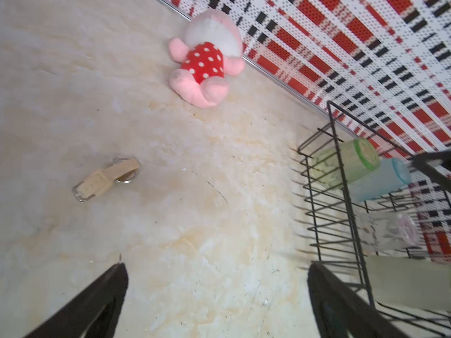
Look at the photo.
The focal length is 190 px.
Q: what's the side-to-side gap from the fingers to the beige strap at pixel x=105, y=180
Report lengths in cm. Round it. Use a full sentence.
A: Laterally, the beige strap at pixel x=105, y=180 lies away from the gripper tips by 12 cm to the left.
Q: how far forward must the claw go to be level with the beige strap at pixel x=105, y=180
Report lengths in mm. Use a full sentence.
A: Looking down the gripper's axis, the fingertips are behind the beige strap at pixel x=105, y=180 by 123 mm.
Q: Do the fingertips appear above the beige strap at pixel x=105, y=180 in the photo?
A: No.
